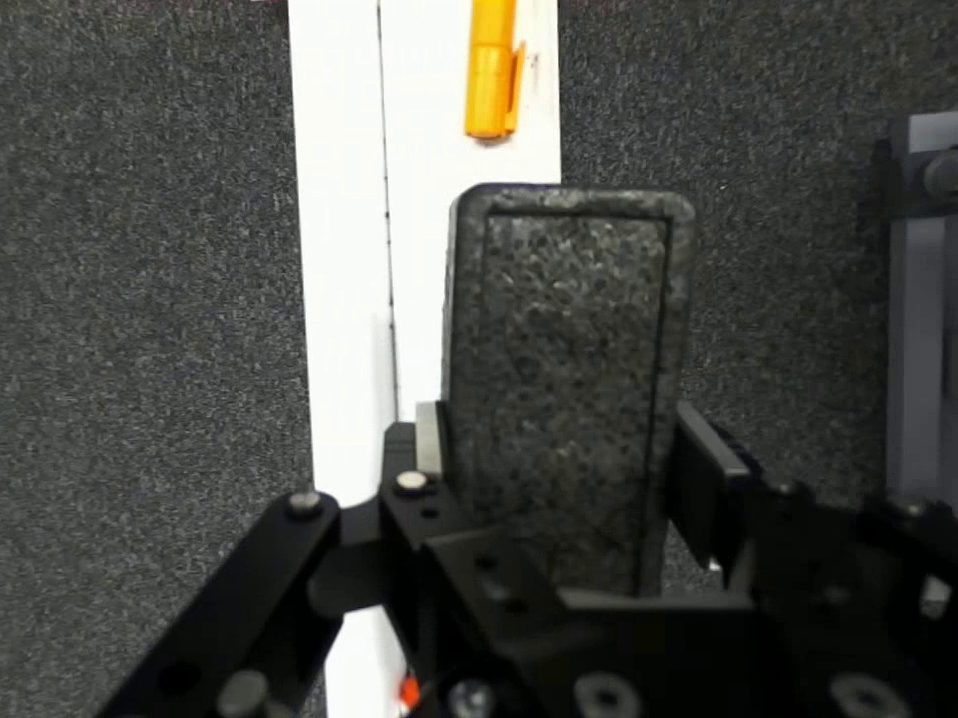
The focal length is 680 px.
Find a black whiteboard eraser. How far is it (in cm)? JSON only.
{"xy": [569, 330], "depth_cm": 15.0}
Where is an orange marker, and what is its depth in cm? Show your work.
Position in the image: (492, 71)
Edges: (467, 68), (520, 72)
Span in pixels = √((520 - 467)² + (72 - 68)²) = 53 px
Physical span ≈ 2.0 cm
Depth = focal length × physical span / span in pixels = 680 × 2.0 / 53 = 25.7 cm
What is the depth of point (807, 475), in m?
0.954
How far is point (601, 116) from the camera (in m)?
0.977
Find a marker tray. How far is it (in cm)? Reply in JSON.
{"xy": [345, 250], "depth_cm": 26.1}
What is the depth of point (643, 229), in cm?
14.7
